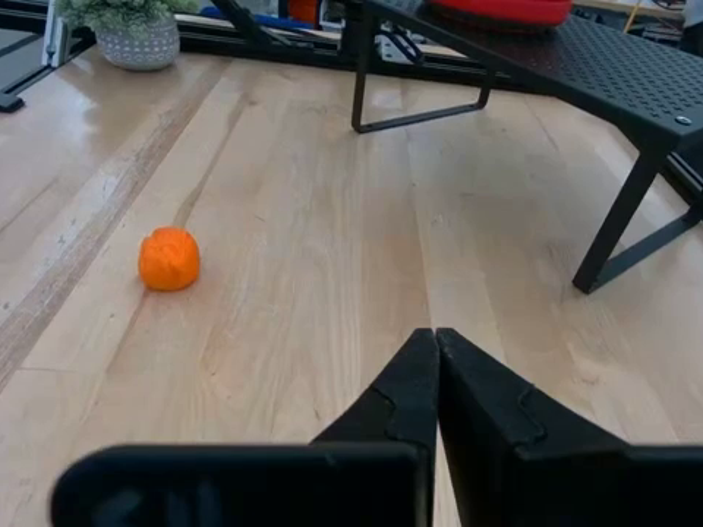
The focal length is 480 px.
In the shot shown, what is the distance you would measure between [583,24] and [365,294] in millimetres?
370

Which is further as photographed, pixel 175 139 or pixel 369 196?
pixel 175 139

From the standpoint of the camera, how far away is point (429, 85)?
0.674m

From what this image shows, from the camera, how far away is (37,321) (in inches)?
11.60

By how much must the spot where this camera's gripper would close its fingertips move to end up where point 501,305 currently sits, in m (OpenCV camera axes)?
(0.091, 0.011, 0.229)

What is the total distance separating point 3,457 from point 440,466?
0.209 m

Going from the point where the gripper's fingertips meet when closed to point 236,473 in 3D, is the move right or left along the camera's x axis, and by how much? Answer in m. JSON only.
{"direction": "left", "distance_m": 0.027}

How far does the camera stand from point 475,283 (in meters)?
0.354

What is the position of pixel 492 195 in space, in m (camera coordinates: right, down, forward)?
(0.139, -0.067, 0.456)

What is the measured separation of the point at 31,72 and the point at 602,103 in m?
0.610

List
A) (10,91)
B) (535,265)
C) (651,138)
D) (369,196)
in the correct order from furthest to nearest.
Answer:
1. (10,91)
2. (369,196)
3. (535,265)
4. (651,138)

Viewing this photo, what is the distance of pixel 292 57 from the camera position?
0.685 m

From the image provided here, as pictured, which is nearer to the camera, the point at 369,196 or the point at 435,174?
the point at 369,196

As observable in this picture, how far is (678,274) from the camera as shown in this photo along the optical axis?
1.259 ft

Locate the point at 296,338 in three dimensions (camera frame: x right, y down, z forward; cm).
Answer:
(-3.4, 4.7, 29.9)

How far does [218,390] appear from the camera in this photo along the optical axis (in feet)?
0.875

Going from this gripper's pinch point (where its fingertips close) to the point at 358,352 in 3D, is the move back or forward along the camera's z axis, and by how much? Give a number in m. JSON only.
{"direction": "forward", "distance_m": 0.187}

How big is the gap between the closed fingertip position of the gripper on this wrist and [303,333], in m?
0.202

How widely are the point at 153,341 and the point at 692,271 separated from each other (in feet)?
1.403

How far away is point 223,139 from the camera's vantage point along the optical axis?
1.610 ft

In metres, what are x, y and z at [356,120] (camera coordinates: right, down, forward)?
(0.007, -0.159, 0.529)

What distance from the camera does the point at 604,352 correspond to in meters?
0.310

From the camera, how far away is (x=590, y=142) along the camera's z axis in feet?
1.902

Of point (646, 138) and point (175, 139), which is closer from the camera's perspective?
point (646, 138)

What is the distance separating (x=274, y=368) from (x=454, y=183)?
276mm

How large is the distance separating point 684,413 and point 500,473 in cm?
29.3

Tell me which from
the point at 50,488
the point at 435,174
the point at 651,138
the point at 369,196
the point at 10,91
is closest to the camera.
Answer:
the point at 50,488
